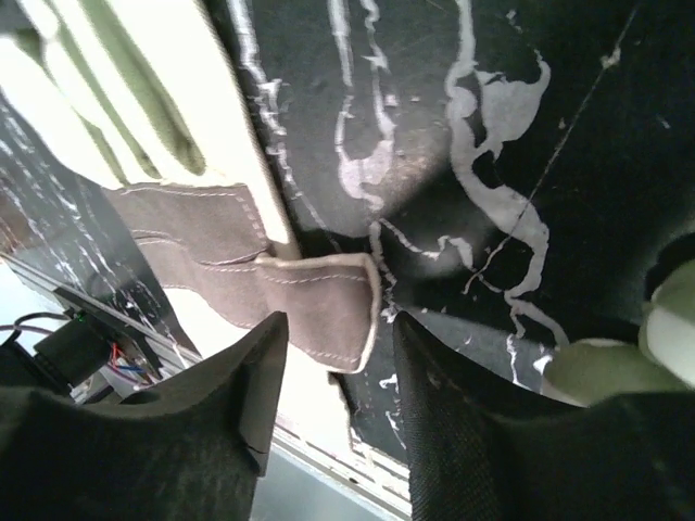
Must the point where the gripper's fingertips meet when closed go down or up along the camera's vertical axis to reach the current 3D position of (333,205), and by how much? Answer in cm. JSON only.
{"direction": "up", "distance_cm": 4.0}

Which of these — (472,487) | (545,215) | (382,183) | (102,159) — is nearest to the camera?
(472,487)

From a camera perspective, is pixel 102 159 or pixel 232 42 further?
pixel 102 159

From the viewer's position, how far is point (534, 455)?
4.8cm

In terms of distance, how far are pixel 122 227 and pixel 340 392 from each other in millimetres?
183

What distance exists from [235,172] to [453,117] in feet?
0.29

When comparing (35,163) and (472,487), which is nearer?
(472,487)

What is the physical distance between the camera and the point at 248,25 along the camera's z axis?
12.5cm

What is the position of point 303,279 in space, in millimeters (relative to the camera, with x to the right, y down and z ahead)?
(-17, 5, 159)

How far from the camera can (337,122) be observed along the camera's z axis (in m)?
0.13

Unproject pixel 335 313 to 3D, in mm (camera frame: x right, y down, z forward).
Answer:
(-5, 17, 155)

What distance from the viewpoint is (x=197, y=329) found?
0.909 feet

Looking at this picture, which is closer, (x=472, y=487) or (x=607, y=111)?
(x=472, y=487)

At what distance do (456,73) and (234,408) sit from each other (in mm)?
87

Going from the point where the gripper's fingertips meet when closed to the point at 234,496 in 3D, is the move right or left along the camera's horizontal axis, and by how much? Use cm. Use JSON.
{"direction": "left", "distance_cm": 1.9}

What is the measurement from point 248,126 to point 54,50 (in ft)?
0.32

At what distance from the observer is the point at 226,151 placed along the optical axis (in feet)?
0.51

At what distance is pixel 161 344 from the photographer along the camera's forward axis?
1.328ft

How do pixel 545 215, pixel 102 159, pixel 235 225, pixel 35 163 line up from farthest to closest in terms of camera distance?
1. pixel 35 163
2. pixel 102 159
3. pixel 235 225
4. pixel 545 215

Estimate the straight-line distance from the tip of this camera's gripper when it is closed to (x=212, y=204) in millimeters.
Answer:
77

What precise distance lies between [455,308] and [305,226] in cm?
6.4

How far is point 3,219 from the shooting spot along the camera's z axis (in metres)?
0.49

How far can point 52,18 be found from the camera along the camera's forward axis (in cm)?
16.4

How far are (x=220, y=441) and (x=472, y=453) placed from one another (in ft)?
0.14

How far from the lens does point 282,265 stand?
164mm

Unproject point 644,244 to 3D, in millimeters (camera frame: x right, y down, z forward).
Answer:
(67, -5, 95)

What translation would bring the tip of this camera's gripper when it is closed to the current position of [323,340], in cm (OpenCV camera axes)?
(-0.7, 1.0, 1.6)
